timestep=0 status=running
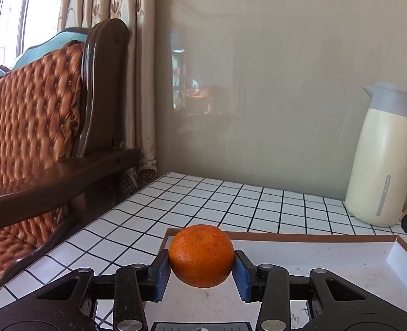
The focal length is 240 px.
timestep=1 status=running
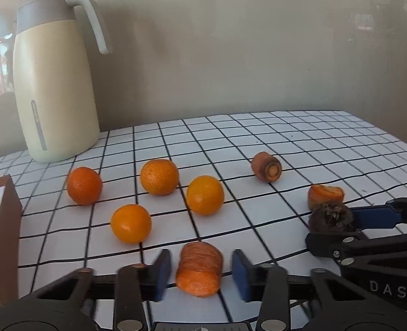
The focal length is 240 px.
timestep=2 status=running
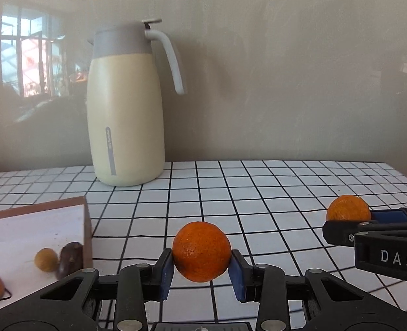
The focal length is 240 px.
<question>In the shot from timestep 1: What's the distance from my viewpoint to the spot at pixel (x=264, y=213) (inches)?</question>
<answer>8.7 inches.</answer>
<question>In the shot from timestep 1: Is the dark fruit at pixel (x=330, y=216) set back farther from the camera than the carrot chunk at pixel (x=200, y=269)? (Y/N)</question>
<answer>Y.</answer>
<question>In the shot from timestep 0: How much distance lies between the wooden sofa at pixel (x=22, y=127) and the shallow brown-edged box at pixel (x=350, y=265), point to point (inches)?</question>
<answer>31.8 inches.</answer>
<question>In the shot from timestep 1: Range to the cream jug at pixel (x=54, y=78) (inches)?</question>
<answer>11.5 inches.</answer>
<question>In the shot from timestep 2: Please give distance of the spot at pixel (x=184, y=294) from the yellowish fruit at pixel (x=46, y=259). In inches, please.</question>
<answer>5.9 inches.</answer>
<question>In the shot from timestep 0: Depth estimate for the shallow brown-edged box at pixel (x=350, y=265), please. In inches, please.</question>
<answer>10.7 inches.</answer>
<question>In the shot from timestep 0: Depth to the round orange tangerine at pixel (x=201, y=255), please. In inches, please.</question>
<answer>4.8 inches.</answer>
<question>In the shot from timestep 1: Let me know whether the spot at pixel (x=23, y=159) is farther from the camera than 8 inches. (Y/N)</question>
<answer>Y.</answer>
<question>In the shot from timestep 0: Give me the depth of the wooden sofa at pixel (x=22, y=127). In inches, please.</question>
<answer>21.8 inches.</answer>
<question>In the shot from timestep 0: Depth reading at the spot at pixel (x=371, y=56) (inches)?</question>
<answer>17.1 inches.</answer>
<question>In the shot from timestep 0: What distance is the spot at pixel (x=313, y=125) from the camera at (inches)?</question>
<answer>20.7 inches.</answer>
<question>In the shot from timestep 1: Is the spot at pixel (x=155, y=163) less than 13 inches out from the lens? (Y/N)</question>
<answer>Y.</answer>
